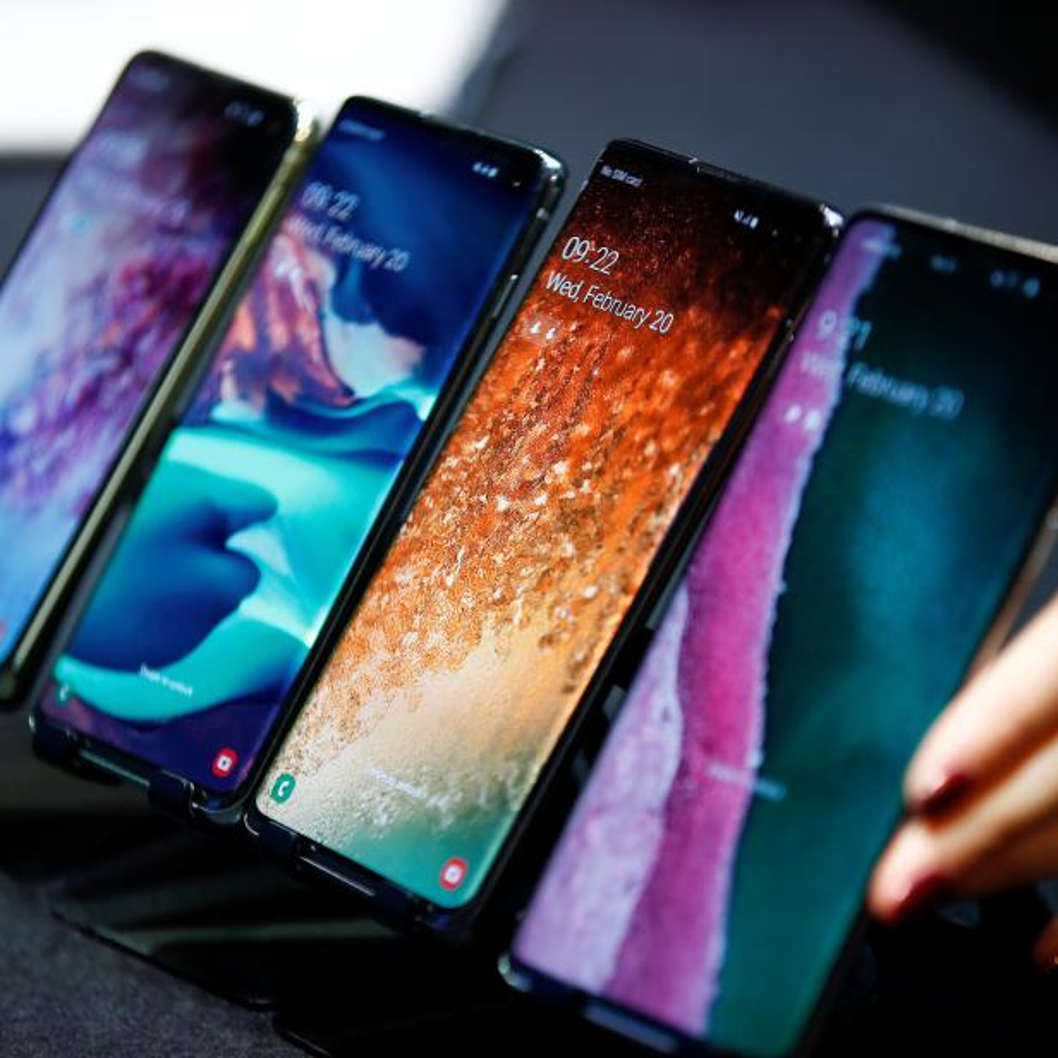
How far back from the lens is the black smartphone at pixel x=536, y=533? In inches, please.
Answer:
Approximately 15.6 in.
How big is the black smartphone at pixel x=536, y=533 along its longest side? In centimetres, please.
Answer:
Approximately 14.3 cm.
